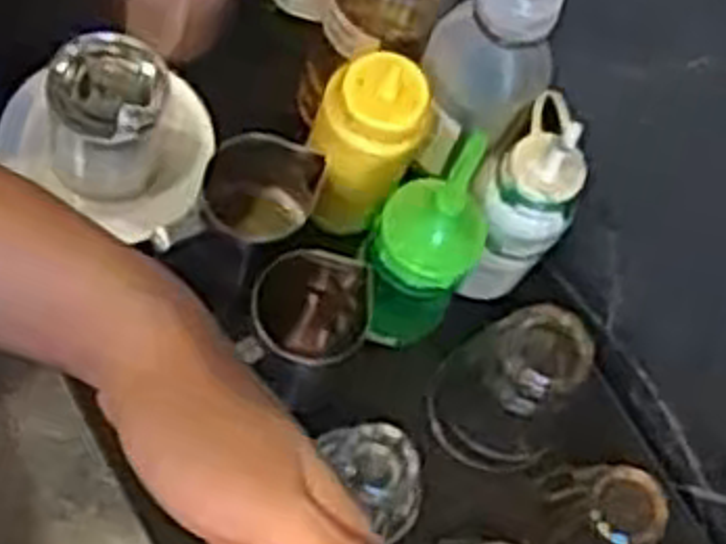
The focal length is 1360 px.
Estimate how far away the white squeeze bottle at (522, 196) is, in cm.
78.1
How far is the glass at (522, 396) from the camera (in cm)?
80.0
